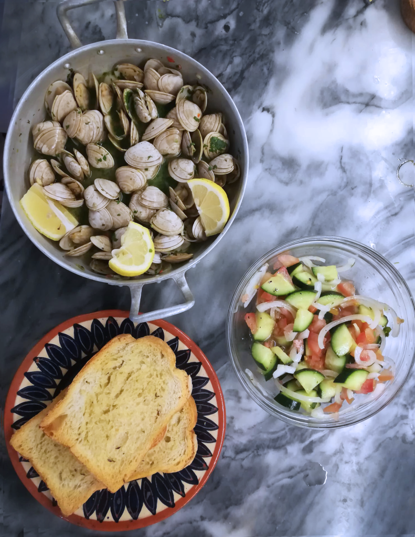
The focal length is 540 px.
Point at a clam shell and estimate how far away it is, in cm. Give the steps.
Pixel: (143, 156)
Endpoints: (124, 156), (161, 156)
Size in the image = 161 - 124 = 37 px
Physical size ~ 4.2 cm
Depth = focal length * physical size / size in the image = 540 * 4.2 / 37 = 61.3 cm
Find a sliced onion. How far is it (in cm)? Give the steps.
Pixel: (301, 396)
Endpoints: (275, 383), (327, 402)
Size in the image = sqrt((327 - 275)**2 + (402 - 383)**2) = 55 px
Physical size ~ 6.4 cm
Depth = focal length * physical size / size in the image = 540 * 6.4 / 55 = 62.8 cm
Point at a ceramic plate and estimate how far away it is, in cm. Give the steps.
Pixel: (62, 372)
Endpoints: (48, 334), (184, 504)
Size in the image = sqrt((184 - 48)**2 + (504 - 334)**2) = 218 px
Physical size ~ 25.6 cm
Depth = focal length * physical size / size in the image = 540 * 25.6 / 218 = 63.4 cm
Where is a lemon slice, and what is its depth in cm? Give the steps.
Pixel: (46, 214)
Endpoints: (24, 194), (67, 232)
Size in the image = sqrt((67 - 24)**2 + (232 - 194)**2) = 57 px
Physical size ~ 6.2 cm
Depth = focal length * physical size / size in the image = 540 * 6.2 / 57 = 58.7 cm
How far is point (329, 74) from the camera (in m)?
0.68
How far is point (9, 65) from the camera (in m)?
0.66
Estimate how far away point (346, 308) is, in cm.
64.2
